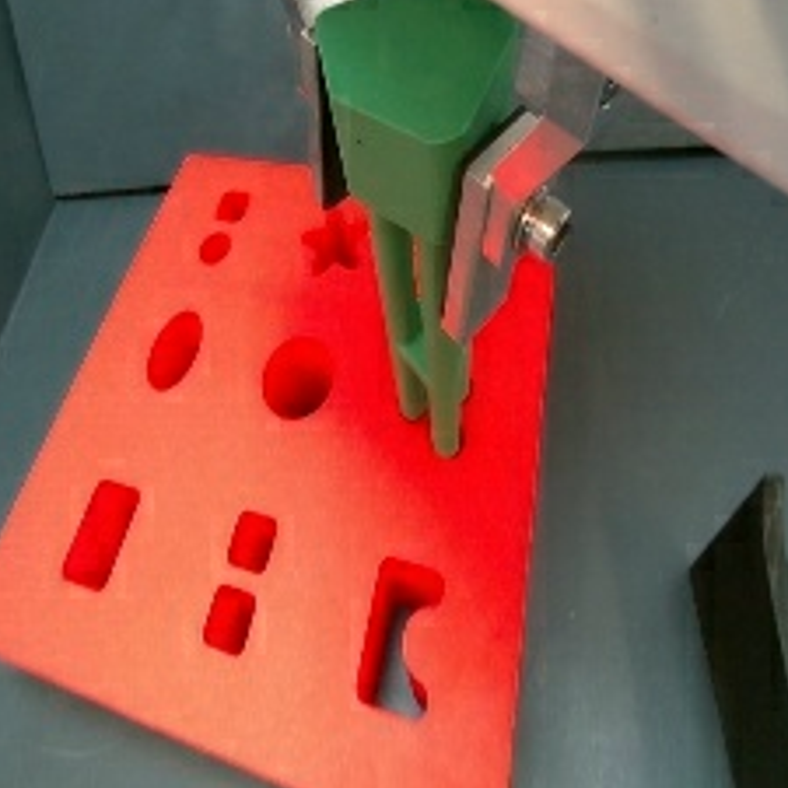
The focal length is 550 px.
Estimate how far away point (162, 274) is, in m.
0.306
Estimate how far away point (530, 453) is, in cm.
23.1
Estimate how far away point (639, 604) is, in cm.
24.7
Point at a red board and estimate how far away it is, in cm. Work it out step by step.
Location: (141, 425)
Endpoints: (79, 375), (527, 577)
Size in pixels = sqrt((527 - 79)^2 + (577 - 375)^2) = 491 px
Real size: about 22.8 cm
Distance from the camera = focal length * real size / size in pixels = 550 * 22.8 / 491 = 25.5 cm
